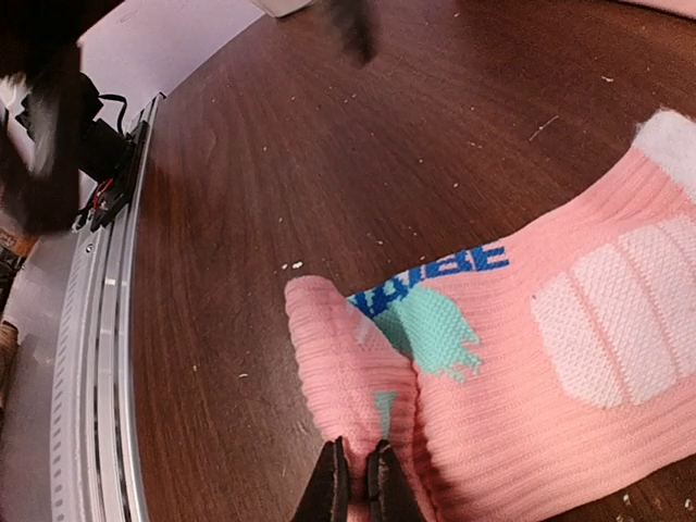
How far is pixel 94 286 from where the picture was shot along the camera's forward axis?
265 millimetres

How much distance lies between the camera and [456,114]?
0.154 meters

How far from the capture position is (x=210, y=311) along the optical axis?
17.0 centimetres

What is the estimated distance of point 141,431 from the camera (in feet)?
0.509

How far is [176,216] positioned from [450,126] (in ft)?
0.627

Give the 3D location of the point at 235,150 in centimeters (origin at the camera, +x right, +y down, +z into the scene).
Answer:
(-8.3, -7.6, 24.2)

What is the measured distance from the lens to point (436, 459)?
0.081 m

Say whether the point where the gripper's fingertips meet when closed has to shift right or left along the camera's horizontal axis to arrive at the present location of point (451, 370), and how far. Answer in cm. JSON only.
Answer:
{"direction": "right", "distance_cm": 2.4}

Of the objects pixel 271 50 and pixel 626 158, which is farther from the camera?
pixel 271 50

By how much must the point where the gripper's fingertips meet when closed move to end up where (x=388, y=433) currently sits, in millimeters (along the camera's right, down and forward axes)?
(7, -11, -7)

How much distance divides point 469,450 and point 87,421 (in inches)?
9.23

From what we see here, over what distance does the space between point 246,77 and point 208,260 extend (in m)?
0.217

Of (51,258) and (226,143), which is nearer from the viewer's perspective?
(226,143)

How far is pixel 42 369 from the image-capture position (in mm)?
258

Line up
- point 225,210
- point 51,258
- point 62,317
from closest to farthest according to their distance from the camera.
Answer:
point 225,210 → point 62,317 → point 51,258

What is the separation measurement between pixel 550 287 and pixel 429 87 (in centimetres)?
13.0

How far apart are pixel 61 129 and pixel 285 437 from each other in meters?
0.120

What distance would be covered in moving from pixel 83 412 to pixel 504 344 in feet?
0.837

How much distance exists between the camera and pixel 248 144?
0.773 ft

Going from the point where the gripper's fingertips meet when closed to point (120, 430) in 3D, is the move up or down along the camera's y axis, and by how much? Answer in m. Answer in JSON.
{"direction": "down", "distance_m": 0.042}

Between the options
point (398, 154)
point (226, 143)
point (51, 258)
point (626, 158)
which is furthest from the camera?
point (51, 258)

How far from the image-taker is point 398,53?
0.205 meters

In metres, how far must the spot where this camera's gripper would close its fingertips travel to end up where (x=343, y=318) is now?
0.039

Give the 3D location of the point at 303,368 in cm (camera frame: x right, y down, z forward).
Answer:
(-1.4, 3.0, 9.9)

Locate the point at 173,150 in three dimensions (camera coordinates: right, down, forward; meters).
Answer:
(-0.173, -0.104, 0.317)

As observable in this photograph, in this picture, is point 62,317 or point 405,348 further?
point 62,317

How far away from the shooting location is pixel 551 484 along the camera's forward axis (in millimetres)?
66
